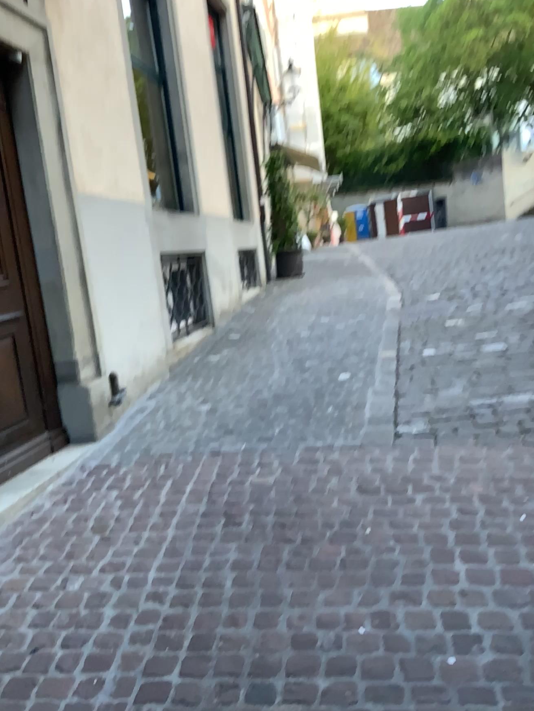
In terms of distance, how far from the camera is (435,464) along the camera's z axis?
9.98ft

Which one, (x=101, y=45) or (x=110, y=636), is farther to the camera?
(x=101, y=45)

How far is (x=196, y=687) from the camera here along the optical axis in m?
1.82

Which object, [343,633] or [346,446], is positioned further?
[346,446]

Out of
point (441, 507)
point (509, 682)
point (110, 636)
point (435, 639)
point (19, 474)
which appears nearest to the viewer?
point (509, 682)

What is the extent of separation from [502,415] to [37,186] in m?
2.96

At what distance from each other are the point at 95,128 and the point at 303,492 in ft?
9.61

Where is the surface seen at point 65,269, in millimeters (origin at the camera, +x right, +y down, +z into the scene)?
(-1241, -532, 3998)

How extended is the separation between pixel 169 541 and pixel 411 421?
158 cm

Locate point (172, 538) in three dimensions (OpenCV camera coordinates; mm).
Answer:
(-389, 751, 2704)

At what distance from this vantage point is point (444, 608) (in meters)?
2.03

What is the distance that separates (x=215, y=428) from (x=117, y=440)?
599mm

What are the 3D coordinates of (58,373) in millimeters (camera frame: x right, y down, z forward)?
(-1268, 107, 3978)

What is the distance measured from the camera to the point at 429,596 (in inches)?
82.5

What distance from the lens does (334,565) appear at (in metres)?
2.35

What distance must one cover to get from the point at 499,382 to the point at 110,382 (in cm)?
249

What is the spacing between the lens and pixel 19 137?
146 inches

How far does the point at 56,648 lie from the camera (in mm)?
2076

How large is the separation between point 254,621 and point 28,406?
2167 millimetres

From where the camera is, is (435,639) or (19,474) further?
(19,474)

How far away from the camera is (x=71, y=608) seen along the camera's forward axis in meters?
2.28

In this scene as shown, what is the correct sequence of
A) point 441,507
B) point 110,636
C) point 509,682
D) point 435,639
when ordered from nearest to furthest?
1. point 509,682
2. point 435,639
3. point 110,636
4. point 441,507

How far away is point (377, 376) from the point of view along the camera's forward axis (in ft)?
15.1
